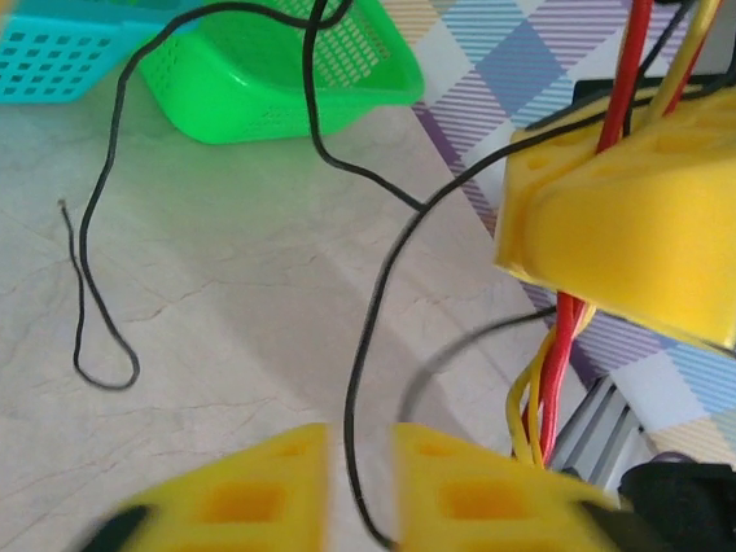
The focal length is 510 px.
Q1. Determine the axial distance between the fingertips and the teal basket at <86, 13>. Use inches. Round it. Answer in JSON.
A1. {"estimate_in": 7}

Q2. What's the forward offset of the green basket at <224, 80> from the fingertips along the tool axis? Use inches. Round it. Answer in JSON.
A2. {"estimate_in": 10}

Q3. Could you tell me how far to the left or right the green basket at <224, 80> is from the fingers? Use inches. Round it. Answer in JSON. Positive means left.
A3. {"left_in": 3}

